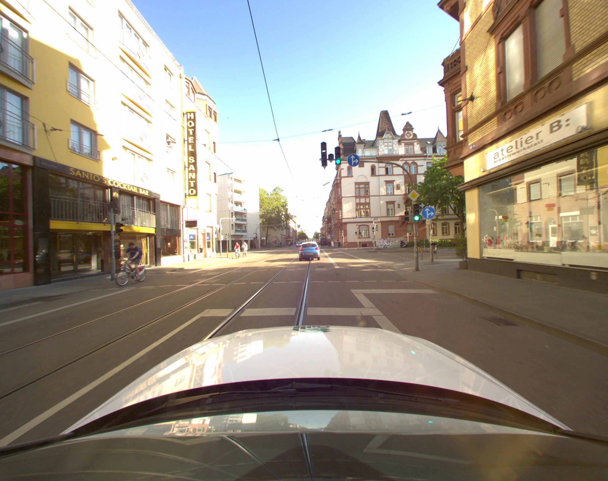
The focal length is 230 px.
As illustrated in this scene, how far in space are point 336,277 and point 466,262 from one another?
5.38 metres

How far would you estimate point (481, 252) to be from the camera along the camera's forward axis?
858 cm

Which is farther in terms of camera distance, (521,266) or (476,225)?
(476,225)

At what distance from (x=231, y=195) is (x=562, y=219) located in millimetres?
54864

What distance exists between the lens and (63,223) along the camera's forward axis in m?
10.3

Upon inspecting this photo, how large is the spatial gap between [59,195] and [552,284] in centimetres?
1901

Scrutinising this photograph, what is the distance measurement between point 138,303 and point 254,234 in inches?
2254

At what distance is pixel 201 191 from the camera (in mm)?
23886

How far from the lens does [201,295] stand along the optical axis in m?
7.08

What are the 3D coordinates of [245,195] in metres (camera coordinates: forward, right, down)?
(57.99, -16.02, -11.10)

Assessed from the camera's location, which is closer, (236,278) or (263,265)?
(236,278)

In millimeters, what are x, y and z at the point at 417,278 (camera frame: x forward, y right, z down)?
(9058, 4334, 1546)

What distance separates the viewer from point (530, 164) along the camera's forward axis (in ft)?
20.7

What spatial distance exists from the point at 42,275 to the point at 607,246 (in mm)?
18262

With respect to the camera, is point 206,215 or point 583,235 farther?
point 206,215

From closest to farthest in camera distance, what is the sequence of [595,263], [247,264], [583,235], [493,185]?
1. [595,263]
2. [583,235]
3. [493,185]
4. [247,264]

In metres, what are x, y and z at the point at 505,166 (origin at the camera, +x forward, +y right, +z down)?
(7.05, 6.11, -2.21)

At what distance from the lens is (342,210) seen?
45099mm

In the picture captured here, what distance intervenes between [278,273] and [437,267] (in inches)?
301

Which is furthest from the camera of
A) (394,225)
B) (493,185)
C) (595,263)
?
(394,225)

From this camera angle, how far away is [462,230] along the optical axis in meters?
9.89

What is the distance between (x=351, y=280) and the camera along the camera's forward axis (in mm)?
8854

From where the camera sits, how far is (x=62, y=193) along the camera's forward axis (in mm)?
10816
